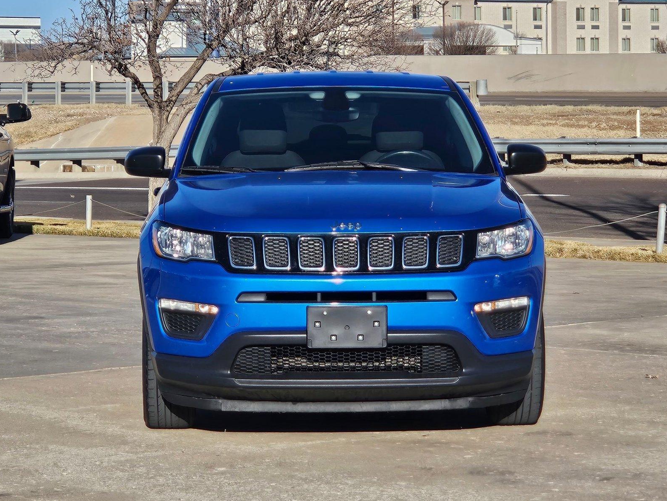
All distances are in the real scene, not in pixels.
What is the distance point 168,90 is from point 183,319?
115 feet

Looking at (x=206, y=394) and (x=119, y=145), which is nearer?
(x=206, y=394)

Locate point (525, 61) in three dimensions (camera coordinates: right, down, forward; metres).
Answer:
(10.80, -10.62, 60.18)

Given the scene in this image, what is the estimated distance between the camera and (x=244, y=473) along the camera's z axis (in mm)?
4399

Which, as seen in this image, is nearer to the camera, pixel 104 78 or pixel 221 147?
pixel 221 147

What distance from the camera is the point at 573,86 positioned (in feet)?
195

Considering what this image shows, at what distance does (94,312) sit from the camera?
8.53 metres

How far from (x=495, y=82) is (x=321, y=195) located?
186 feet

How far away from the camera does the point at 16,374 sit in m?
6.27

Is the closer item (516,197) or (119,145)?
(516,197)

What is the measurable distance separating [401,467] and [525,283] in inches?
37.4

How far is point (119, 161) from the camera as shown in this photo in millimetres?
28792

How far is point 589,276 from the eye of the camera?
36.2 feet

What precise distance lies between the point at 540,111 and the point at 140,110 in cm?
1501

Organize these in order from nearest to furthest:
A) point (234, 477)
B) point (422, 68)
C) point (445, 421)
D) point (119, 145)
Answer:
point (234, 477)
point (445, 421)
point (119, 145)
point (422, 68)

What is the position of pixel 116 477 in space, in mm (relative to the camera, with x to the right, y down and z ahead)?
(-885, 921, 4356)

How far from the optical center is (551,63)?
197 feet

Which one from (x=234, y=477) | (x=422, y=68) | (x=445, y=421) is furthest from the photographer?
(x=422, y=68)

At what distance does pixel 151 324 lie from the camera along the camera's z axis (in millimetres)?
4660

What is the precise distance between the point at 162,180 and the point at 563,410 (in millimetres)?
12597

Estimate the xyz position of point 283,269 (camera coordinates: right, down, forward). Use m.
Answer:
(-0.21, 0.08, 4.45)

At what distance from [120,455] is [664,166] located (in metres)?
23.7

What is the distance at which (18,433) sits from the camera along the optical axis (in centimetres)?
500
